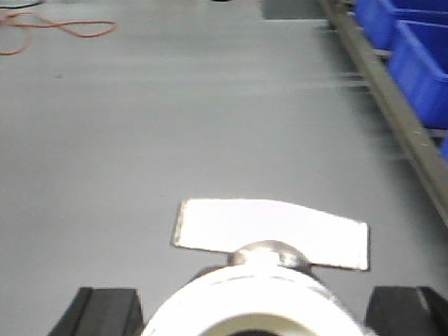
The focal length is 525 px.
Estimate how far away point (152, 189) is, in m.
1.76
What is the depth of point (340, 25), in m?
2.20
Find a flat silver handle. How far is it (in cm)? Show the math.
Location: (269, 233)
Opposite edges: (177, 217), (368, 242)
Span in the image = sqrt((368 - 177)^2 + (242 - 217)^2) = 193 px
Physical span ≈ 9.4 cm
Distance = focal length * physical span / span in the image = 525 * 9.4 / 193 = 25.6 cm
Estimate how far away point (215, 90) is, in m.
2.27
